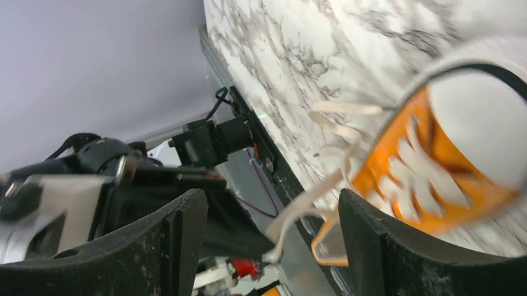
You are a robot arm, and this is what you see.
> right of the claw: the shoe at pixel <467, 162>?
Yes.
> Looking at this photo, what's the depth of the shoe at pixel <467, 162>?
About 13.8 cm.
